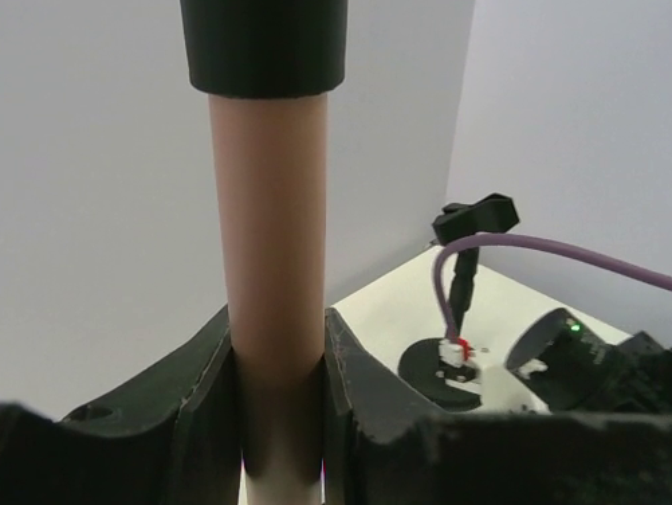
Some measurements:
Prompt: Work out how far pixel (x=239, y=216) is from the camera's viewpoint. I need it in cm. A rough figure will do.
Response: It's roughly 9 cm from the lens.

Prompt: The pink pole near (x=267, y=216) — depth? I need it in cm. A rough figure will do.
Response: Looks like 9 cm.

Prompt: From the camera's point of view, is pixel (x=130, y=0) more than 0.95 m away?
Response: No.

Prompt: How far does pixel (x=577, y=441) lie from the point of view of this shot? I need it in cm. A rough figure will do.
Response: Looks like 3 cm.

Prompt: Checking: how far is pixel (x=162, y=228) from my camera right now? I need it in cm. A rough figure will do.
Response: Maybe 50 cm.

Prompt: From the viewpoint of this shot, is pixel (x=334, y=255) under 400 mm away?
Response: No.

